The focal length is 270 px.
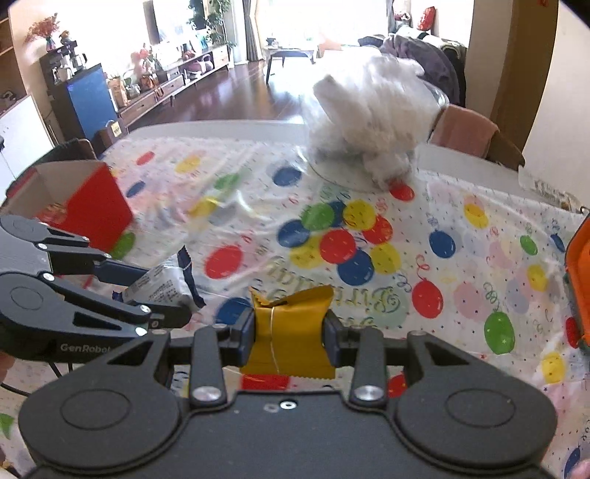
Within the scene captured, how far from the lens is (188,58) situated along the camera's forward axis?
2738 millimetres

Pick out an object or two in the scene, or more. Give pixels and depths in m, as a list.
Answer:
- table (207,127): 0.560 m
- red cardboard box (87,205): 0.283 m
- chair (476,135): 0.538 m
- white packet (162,286): 0.188 m
- gold snack packet (291,332): 0.129 m

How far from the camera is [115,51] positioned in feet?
6.057

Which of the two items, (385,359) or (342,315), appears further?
(342,315)

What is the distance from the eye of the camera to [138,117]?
221.6 cm

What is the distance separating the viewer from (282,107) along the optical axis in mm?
2446

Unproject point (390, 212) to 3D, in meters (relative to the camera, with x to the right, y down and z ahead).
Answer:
(0.139, -0.053, 0.357)

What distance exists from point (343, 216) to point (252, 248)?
0.125m

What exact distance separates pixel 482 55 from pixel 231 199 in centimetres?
197.5

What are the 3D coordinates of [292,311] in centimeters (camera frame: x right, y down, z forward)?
(0.2, 3.0, 13.6)

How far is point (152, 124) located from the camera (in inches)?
93.90

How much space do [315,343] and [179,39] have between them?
13.574ft

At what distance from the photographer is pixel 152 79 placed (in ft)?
7.459

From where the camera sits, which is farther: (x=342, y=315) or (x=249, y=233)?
(x=249, y=233)

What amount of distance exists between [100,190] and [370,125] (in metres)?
0.361

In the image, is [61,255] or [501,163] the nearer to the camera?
[61,255]

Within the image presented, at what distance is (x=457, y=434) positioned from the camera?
3.7 cm

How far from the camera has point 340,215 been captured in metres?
0.355
